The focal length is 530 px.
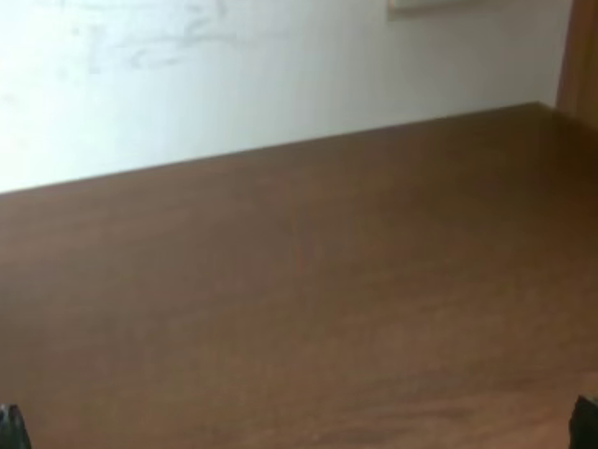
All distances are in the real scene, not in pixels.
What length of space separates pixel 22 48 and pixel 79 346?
32.1 cm

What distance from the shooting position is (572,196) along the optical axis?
1.659 ft

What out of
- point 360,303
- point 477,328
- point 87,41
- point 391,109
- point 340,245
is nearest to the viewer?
point 477,328

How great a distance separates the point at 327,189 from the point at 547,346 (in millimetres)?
263

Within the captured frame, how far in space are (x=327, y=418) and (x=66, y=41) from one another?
0.442 m

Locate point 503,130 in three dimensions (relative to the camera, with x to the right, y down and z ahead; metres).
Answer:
(0.246, -0.112, 0.649)

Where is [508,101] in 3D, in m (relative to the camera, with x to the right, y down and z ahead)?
(0.276, -0.162, 0.711)

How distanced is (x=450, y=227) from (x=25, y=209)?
419 millimetres

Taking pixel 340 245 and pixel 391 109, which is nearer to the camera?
pixel 340 245

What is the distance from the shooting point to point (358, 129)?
0.668 metres

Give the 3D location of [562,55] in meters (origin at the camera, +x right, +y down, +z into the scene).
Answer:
(0.342, -0.219, 0.702)

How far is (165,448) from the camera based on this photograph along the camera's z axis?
287 millimetres

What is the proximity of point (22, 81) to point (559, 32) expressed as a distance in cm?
63.3

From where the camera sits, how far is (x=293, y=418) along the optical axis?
30.1 centimetres

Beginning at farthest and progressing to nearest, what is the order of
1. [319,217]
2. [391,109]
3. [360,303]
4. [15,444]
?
[391,109]
[319,217]
[360,303]
[15,444]

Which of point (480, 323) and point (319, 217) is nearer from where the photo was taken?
point (480, 323)

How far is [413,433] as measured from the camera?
0.949 feet

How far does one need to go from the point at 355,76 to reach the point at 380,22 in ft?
0.212

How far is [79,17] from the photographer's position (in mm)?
517

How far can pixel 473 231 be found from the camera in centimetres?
46.1

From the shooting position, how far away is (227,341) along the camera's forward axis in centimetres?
35.9

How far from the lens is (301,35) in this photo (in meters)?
0.590

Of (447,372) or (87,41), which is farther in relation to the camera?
(87,41)
